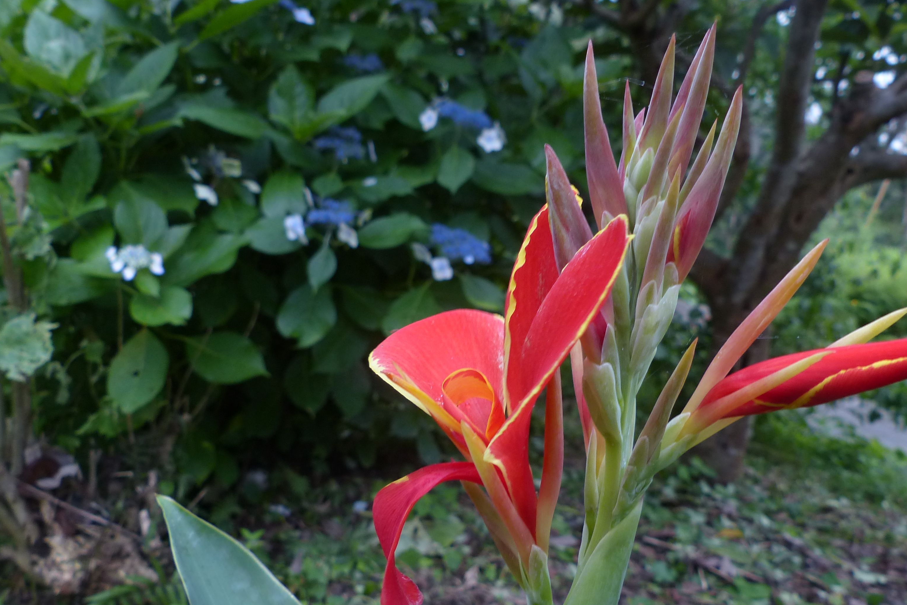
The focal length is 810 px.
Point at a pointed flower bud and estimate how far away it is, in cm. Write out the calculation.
Position in the image: (600, 153)
Opposite edges: (588, 44), (605, 223)
Apparent span = sqrt((605 - 588)^2 + (223 - 44)^2) = 180 px
Real span ≈ 4.2 cm
Depth = focal length * real span / apparent span = 810 * 4.2 / 180 = 18.9 cm
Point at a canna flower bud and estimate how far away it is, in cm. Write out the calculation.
Position in the image: (564, 211)
Opposite edges: (550, 145), (572, 257)
Apparent span = sqrt((572 - 550)^2 + (257 - 145)^2) = 114 px
Real span ≈ 2.6 cm
Depth = focal length * real span / apparent span = 810 * 2.6 / 114 = 18.5 cm
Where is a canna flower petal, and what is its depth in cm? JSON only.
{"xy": [846, 372], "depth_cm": 17.5}
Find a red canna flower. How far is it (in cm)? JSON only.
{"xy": [496, 397], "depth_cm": 19.9}
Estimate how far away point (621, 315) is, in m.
0.189
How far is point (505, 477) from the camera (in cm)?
19.8
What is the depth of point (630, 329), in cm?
19.1
